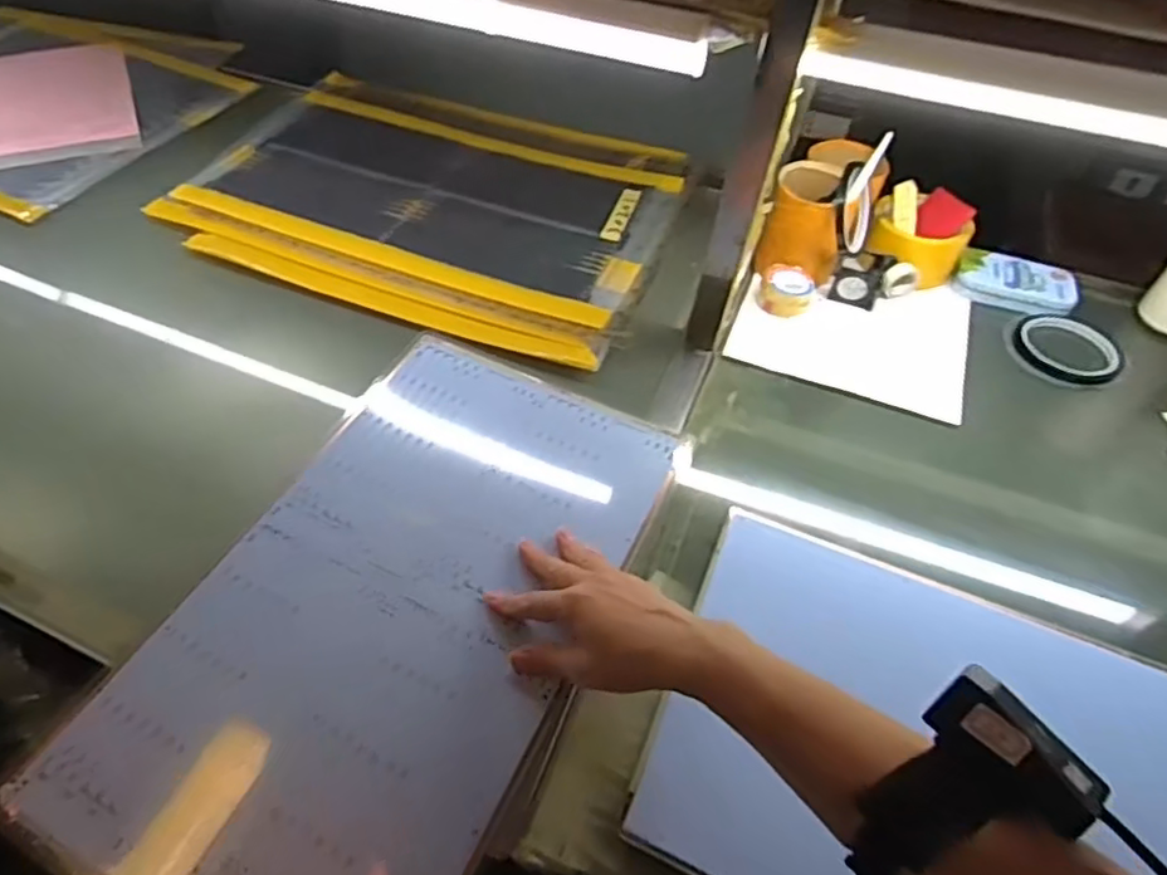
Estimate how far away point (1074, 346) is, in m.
0.740
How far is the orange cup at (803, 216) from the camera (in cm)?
79.3
